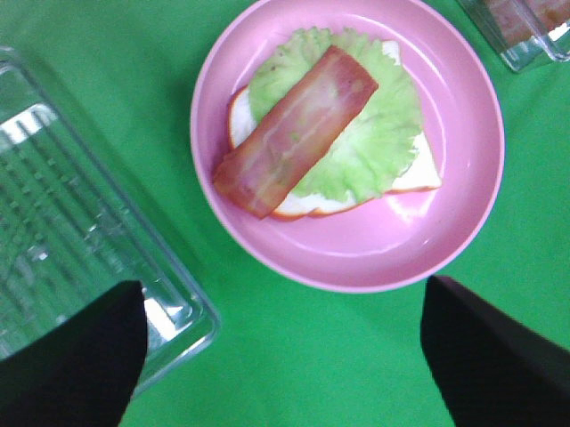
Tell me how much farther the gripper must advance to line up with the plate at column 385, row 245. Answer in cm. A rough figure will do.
17 cm.
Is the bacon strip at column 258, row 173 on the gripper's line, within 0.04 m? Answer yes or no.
yes
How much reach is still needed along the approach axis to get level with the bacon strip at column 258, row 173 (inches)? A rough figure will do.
About 6 in, forward only.
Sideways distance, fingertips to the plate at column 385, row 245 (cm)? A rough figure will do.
Roughly 7 cm right for the plate at column 385, row 245.
